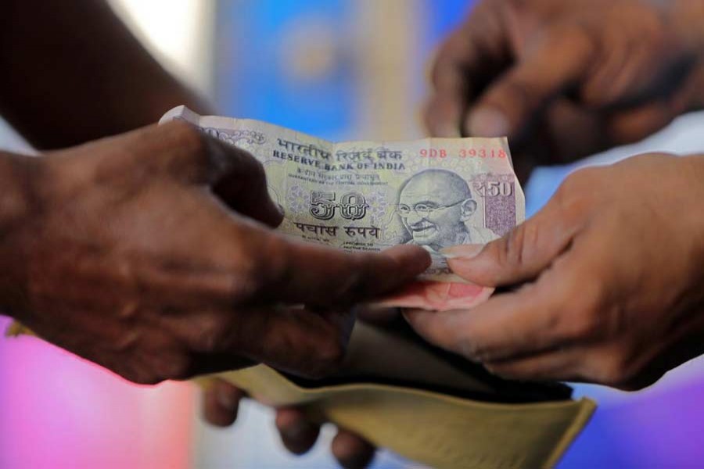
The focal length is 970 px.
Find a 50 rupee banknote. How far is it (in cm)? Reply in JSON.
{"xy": [386, 197], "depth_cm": 39.3}
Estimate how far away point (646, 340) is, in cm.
34.2
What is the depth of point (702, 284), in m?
0.343
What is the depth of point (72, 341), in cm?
31.8
